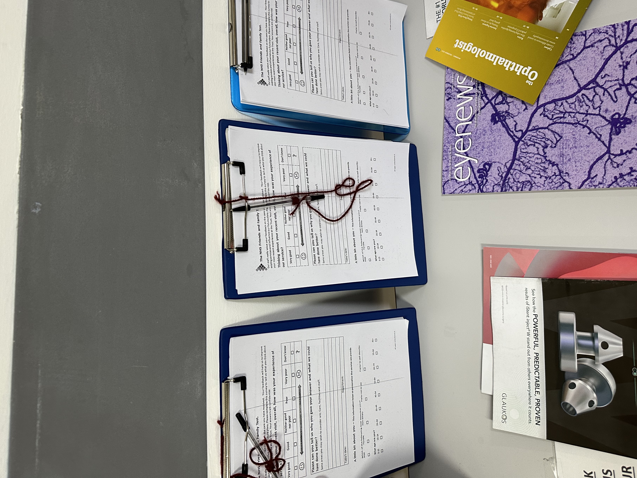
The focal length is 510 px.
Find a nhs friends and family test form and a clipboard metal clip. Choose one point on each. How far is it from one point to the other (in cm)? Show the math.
Nhs friends and family test form: pixel (305, 230), depth ≈ 64.6 cm
Clipboard metal clip: pixel (244, 26), depth ≈ 63.0 cm
Offset in the image plane ≈ 26.4 cm
Depth offset = 64.6 − 63.0 = 1.6 cm
Total distance = √(offset in the image plane² + depth offset²) = √(26.4² + 1.6²) = 26.4 cm
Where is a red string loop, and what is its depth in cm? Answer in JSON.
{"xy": [303, 196], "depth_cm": 64.5}
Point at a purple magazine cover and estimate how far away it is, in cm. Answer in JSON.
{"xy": [565, 119], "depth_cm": 63.4}
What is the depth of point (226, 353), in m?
0.59
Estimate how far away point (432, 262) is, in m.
0.74
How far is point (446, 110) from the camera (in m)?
0.73
